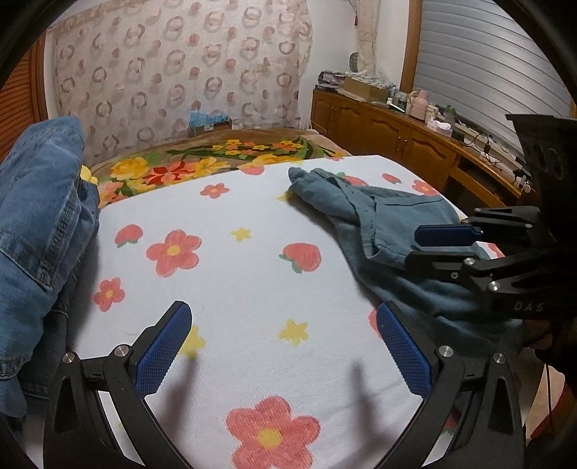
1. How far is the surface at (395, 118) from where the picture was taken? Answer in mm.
I'd say 1125 millimeters.
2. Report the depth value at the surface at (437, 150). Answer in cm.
I'd say 95.8 centimeters.
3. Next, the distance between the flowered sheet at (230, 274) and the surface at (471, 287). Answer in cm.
approx 16.7 centimeters
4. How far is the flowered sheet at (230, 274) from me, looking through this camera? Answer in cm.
I'd estimate 17.5 centimeters.
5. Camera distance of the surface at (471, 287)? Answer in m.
Around 0.084 meters.
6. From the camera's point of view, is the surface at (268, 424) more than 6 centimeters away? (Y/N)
Y.
